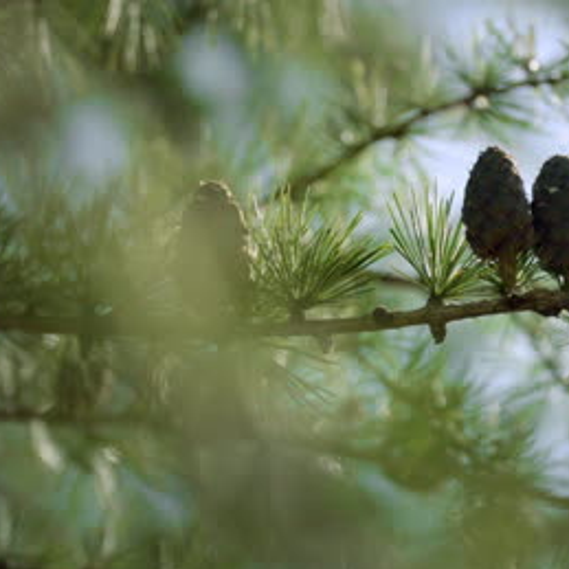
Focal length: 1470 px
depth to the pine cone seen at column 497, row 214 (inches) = 12.5
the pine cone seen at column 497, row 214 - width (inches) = 0.6
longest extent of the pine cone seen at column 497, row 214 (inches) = 1.2
